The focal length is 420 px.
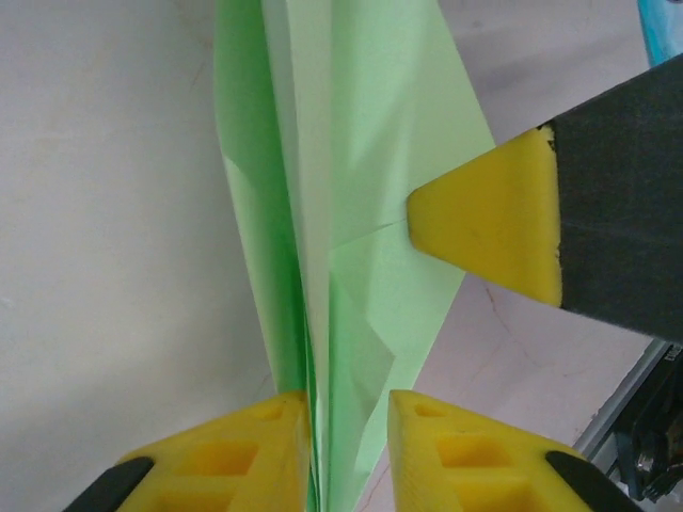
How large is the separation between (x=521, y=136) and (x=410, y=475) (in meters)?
0.063

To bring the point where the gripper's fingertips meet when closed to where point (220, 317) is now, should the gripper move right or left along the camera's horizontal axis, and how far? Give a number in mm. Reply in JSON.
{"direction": "left", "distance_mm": 34}

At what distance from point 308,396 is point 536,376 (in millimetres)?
158

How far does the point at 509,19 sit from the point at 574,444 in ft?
0.746

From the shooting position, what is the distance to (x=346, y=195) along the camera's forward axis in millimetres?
100

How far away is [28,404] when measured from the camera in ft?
0.292

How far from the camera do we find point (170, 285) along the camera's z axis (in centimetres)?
10.3

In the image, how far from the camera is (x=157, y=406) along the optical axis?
0.104 meters

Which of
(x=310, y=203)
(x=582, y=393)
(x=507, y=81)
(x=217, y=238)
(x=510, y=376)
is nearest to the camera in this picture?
(x=310, y=203)

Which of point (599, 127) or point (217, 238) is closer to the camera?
point (599, 127)

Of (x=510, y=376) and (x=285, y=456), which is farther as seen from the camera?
(x=510, y=376)

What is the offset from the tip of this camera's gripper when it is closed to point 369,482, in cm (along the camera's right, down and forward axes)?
(0.8, 4.6, 5.6)

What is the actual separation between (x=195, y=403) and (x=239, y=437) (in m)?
0.045

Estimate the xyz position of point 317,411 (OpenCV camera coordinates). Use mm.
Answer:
(-6, 36, 96)

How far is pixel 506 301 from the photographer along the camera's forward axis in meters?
0.187

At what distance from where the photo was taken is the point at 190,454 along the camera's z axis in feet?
0.216

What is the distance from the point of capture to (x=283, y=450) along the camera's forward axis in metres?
0.066

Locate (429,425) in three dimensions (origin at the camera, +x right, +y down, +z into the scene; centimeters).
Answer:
(1.5, 3.0, 7.3)

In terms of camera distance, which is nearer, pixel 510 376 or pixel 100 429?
pixel 100 429

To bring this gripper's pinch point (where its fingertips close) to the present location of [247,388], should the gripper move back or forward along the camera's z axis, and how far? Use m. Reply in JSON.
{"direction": "forward", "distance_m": 0.025}

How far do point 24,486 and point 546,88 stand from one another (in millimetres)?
228

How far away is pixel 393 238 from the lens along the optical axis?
10.6cm

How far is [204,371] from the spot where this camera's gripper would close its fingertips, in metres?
0.042

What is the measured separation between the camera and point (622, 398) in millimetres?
274

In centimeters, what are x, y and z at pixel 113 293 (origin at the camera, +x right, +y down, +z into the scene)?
(-5.3, 0.9, 9.6)

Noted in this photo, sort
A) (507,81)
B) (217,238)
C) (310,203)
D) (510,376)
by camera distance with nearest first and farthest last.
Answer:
(310,203) < (217,238) < (507,81) < (510,376)
